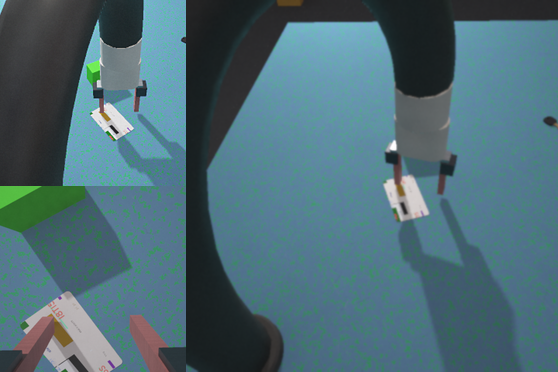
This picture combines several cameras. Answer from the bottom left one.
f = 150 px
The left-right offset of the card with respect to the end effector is 1.6 cm to the left.
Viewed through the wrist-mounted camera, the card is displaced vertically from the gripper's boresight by 1.7 cm down.
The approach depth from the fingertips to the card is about 0.7 cm.
